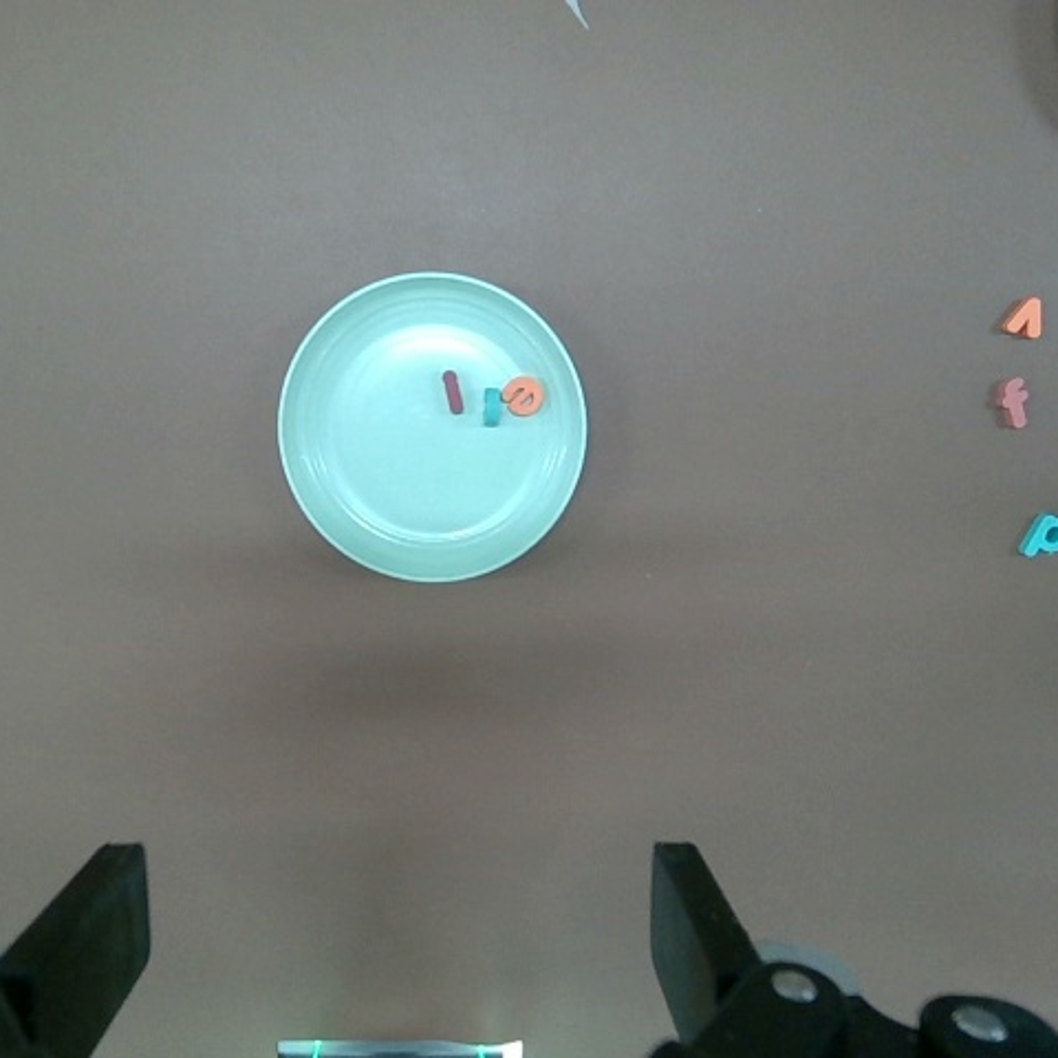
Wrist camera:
Planning a pinch grasp on the green plate near (428, 494): how wide is it, in metres?
=> around 0.197 meters
